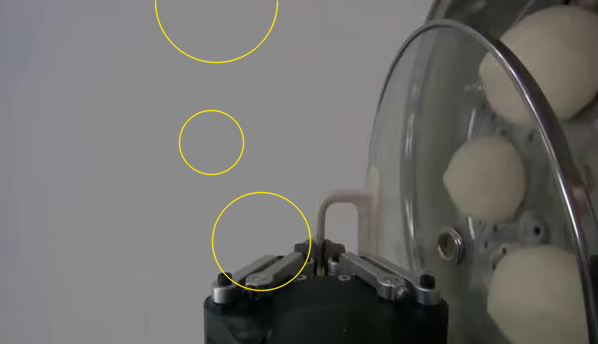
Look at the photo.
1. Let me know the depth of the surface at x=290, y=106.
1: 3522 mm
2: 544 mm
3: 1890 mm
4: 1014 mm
2
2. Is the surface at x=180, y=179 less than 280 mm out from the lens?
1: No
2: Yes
1
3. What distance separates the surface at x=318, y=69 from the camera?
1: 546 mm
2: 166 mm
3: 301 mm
1
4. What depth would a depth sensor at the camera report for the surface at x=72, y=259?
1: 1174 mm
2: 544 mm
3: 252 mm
2
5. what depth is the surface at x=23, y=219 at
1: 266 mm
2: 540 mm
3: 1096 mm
2
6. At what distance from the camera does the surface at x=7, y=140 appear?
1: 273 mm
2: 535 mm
2
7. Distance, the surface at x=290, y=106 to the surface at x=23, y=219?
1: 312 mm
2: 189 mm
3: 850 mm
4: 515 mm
4
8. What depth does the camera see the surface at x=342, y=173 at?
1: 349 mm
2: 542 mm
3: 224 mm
2
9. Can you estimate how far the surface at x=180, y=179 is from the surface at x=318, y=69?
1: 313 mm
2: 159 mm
1
